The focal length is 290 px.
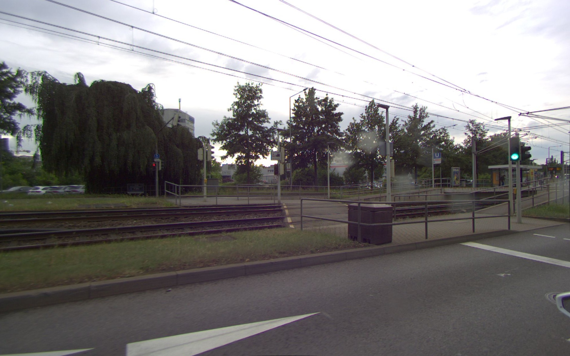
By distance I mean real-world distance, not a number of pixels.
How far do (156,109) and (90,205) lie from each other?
19899 mm

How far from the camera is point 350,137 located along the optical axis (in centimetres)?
4050

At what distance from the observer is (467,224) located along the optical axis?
954 cm

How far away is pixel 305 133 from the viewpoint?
3748cm

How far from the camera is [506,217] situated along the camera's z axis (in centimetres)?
1116

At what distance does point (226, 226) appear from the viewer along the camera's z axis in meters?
9.39

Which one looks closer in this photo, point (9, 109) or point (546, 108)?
point (9, 109)

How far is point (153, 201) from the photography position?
13666 millimetres

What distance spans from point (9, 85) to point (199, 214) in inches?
800

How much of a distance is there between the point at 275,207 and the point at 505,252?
29.2 feet

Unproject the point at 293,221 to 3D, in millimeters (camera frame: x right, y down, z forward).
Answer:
(198, 1340, 9790)

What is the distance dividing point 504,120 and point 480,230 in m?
7.38

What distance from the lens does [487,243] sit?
687cm

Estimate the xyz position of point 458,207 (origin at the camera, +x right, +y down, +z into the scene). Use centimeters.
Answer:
(942, 145, 1606)

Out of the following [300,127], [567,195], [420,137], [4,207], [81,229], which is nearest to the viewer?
[81,229]

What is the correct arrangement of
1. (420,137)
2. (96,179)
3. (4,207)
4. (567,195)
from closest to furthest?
(4,207)
(567,195)
(96,179)
(420,137)

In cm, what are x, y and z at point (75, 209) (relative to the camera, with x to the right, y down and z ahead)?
(-787, 104, 1087)

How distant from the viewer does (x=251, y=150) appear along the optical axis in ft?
99.9

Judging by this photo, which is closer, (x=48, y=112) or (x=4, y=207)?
(x=4, y=207)

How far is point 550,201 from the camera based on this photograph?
49.2 feet

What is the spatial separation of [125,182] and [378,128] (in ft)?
114

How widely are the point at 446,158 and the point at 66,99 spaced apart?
5701 cm

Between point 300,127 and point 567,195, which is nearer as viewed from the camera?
point 567,195
